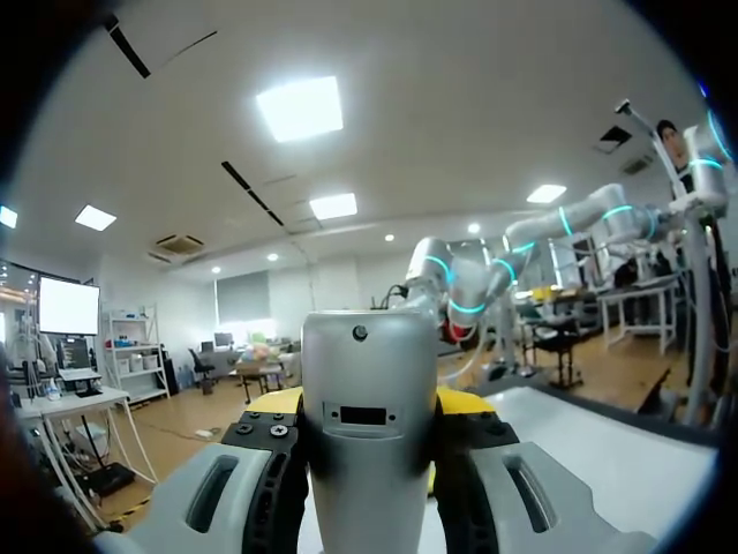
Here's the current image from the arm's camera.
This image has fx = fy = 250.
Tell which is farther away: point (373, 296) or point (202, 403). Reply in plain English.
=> It would be point (373, 296).
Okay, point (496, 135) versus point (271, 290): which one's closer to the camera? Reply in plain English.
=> It's point (496, 135).
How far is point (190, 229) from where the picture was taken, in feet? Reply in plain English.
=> Maybe 8.9 feet.
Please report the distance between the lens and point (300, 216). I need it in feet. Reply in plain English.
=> It's 11.1 feet away.
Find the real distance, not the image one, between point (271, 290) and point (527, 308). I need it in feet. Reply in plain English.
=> Best guess: 14.8 feet.
